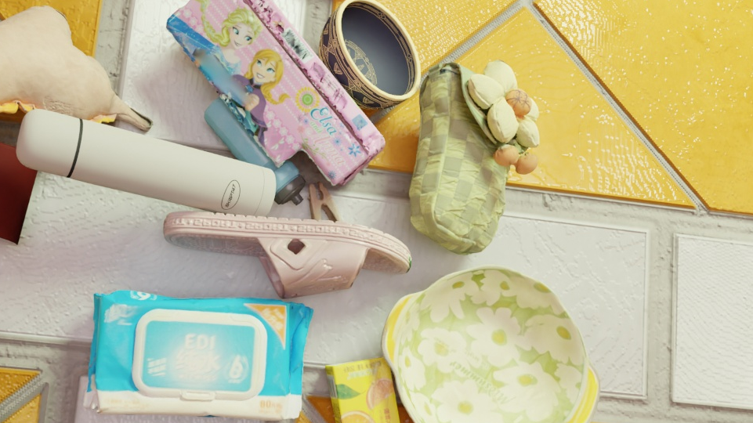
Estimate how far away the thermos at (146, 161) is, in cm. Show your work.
Edge pixels: (18, 135), (273, 197)
True span across the line of sight ≈ 23.2 cm
Apparent span = sqrt((273 - 18)^2 + (197 - 135)^2) = 262 px
Focal length ≈ 720 px
Depth = focal length * true span / apparent span = 720 * 23.2 / 262 = 63.8 cm
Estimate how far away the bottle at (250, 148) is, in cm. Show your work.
Edge pixels: (210, 103), (301, 202)
True span across the line of sight ≈ 13.4 cm
Apparent span = sqrt((301 - 210)^2 + (202 - 103)^2) = 134 px
Depth = focal length * true span / apparent span = 720 * 13.4 / 134 = 72.0 cm
